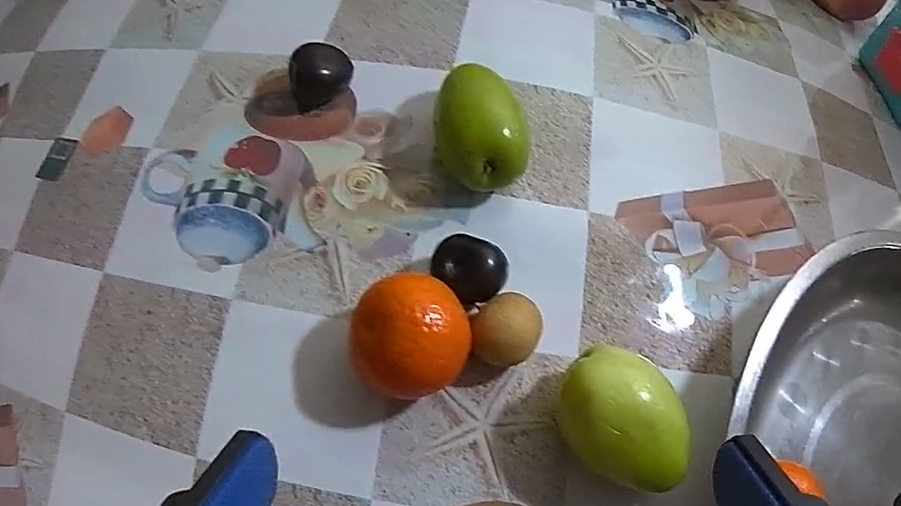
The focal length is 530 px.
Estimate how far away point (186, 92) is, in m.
0.21
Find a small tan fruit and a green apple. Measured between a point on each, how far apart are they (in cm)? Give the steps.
Small tan fruit: pixel (507, 328), depth ≈ 17.1 cm
Green apple: pixel (621, 418), depth ≈ 15.2 cm
Difference across the image ≈ 4.3 cm
Depth difference = 17.1 − 15.2 = 1.9 cm
Total distance = √(difference across the image² + depth difference²) = √(4.3² + 1.9²) = 4.7 cm
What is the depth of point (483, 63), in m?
0.23
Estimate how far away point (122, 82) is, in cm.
21.2
